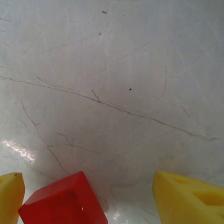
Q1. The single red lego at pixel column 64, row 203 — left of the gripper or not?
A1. Yes.

